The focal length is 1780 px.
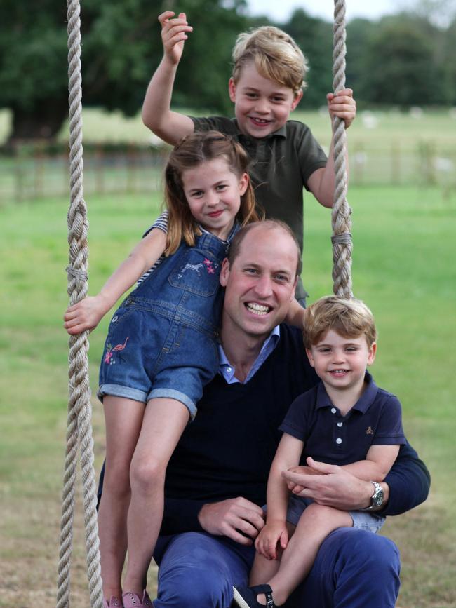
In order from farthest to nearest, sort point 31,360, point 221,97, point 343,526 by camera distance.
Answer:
1. point 221,97
2. point 31,360
3. point 343,526

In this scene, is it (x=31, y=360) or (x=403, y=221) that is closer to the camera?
(x=31, y=360)

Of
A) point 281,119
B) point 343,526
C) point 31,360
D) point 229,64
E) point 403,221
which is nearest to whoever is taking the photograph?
point 343,526

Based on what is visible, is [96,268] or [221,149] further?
[96,268]

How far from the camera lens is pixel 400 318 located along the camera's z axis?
20.8m

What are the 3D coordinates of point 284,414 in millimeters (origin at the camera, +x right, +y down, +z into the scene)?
(187, 367, 5911)

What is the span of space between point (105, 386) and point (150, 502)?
0.45m

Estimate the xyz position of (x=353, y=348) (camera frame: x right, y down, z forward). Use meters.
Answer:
(0.38, 0.14, 5.48)

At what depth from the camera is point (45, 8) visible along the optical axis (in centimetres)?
6658

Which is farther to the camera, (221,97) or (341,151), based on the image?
(221,97)

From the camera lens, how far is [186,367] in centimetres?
567

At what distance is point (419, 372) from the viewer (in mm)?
16883

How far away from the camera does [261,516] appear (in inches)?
218

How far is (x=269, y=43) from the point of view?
255 inches

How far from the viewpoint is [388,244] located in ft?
104

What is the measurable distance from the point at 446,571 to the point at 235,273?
401cm

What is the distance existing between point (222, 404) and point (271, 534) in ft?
2.15

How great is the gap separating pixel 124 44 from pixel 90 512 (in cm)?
6024

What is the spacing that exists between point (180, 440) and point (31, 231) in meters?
29.1

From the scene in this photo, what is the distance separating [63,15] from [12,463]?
184ft

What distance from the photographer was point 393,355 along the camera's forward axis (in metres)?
17.9

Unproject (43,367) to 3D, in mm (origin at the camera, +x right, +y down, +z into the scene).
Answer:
(-1775, 606, 17134)

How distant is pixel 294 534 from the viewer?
5.34 metres
